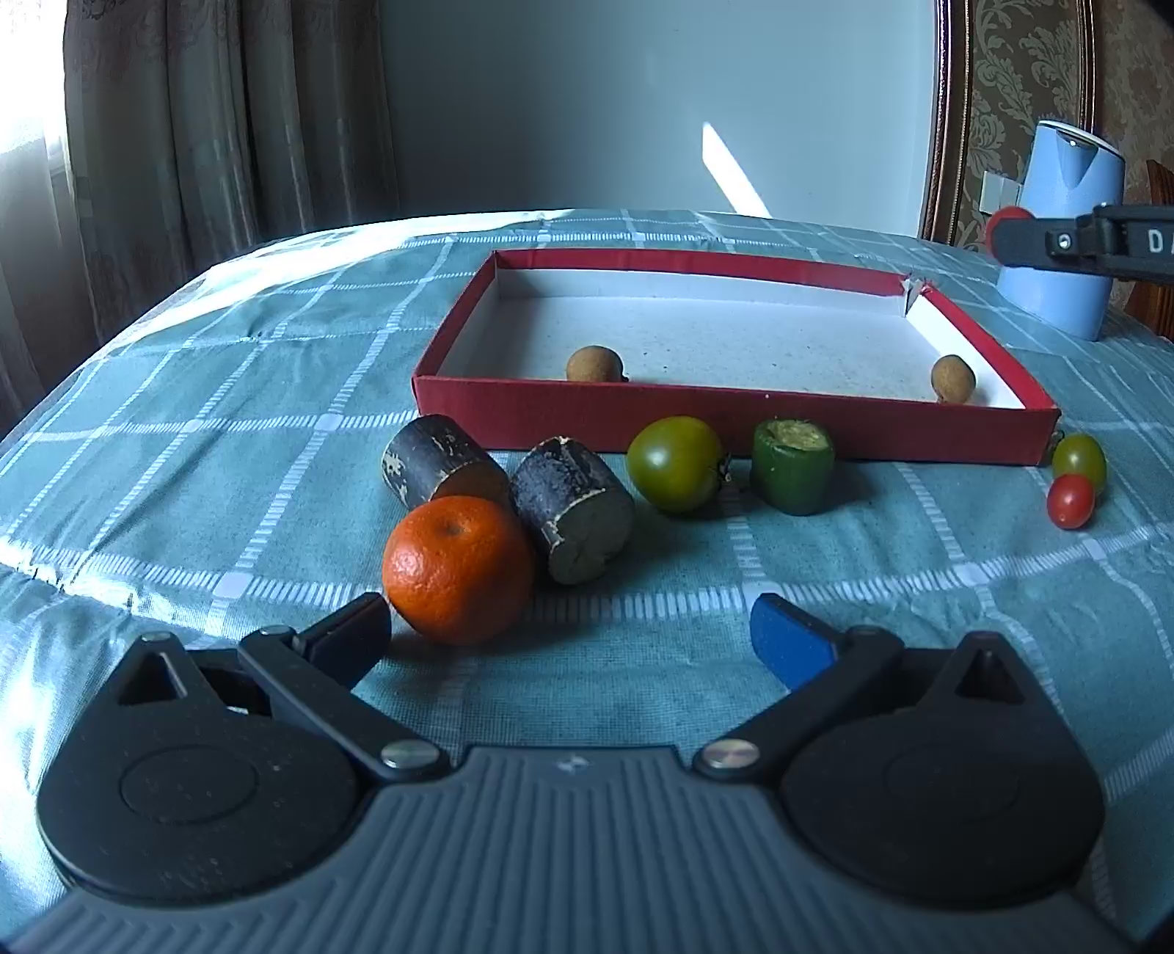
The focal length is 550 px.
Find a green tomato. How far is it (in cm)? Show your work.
Location: (679, 455)
Edges: (648, 425), (707, 501)
Span in pixels = sqrt((707 - 648)^2 + (501 - 425)^2) = 96 px
Real span ≈ 3.4 cm
Distance = focal length * real span / span in pixels = 550 * 3.4 / 96 = 19.5 cm
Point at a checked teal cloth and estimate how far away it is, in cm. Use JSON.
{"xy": [197, 485], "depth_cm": 20.8}
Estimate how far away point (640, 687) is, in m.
0.138
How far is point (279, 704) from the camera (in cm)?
7.3
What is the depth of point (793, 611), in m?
0.119
